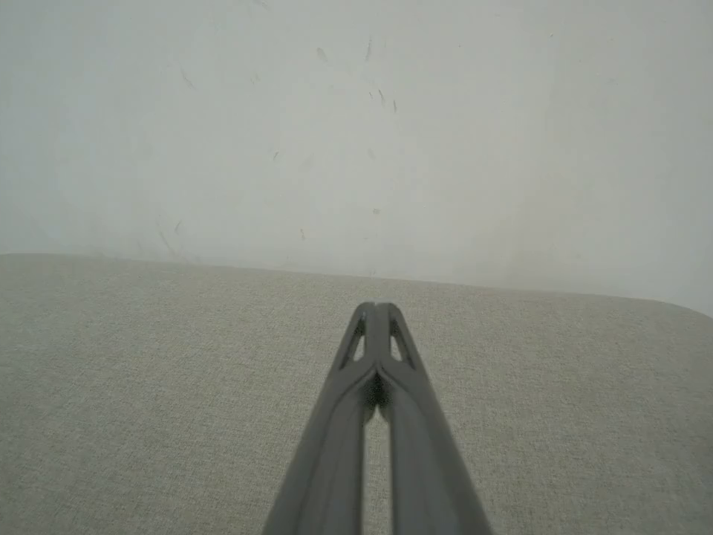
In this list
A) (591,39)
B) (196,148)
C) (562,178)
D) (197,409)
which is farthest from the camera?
(196,148)

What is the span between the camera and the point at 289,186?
0.591 metres

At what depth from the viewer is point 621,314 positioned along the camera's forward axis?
0.394 m

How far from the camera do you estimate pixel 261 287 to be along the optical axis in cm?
44.6

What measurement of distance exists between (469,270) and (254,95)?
42.2 centimetres

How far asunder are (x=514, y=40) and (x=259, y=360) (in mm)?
468

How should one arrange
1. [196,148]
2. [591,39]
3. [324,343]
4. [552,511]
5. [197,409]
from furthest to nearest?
[196,148] > [591,39] > [324,343] > [197,409] > [552,511]

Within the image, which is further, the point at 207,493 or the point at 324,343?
the point at 324,343

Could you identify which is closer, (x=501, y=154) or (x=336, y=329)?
(x=336, y=329)

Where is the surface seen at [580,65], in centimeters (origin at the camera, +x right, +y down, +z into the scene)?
(27.7, -25.1, 43.2)

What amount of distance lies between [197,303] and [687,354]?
0.499 m

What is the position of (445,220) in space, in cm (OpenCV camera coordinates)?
(13.8, -7.3, 56.5)

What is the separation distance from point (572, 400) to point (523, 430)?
0.187ft

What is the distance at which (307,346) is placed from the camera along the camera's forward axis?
1.093 ft

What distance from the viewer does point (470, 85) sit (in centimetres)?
46.8

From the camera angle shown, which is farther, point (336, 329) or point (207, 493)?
point (336, 329)

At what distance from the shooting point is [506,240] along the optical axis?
561 millimetres

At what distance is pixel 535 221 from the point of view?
53.8cm

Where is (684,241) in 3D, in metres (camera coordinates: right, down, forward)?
(0.486, -0.038, 0.506)

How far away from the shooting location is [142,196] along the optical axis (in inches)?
25.85

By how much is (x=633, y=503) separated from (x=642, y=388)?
11.5 centimetres

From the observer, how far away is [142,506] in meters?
0.215

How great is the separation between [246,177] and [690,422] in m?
0.608
